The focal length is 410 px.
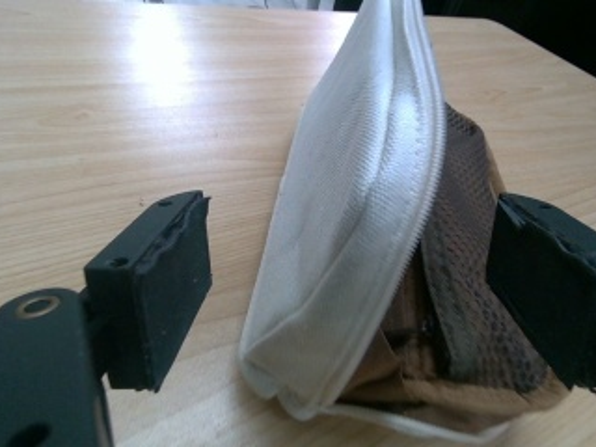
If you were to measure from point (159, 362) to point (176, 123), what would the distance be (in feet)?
0.741

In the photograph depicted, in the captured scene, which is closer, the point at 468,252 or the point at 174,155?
the point at 468,252

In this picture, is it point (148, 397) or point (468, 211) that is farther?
point (468, 211)

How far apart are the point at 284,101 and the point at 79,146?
15.3 centimetres

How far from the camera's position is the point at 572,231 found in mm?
81

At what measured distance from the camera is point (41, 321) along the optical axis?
6.7cm

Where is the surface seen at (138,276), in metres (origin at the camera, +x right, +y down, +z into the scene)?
(-0.028, 0.009, 0.073)

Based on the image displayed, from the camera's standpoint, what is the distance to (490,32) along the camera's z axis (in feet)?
1.965

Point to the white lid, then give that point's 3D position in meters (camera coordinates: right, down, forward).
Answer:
[367, 187], at (0.017, -0.009, 0.096)

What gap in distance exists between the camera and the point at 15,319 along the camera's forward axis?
0.068 metres

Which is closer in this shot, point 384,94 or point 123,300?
point 123,300

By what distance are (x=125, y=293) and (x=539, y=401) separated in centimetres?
13.7

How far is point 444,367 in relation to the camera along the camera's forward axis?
0.131 m

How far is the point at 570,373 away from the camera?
7.5 cm

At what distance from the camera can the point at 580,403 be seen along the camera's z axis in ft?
0.582

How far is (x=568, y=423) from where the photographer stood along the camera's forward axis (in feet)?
0.555

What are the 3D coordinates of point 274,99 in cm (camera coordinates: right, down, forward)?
(-1.8, -10.0, 32.7)

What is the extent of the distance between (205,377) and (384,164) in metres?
0.113
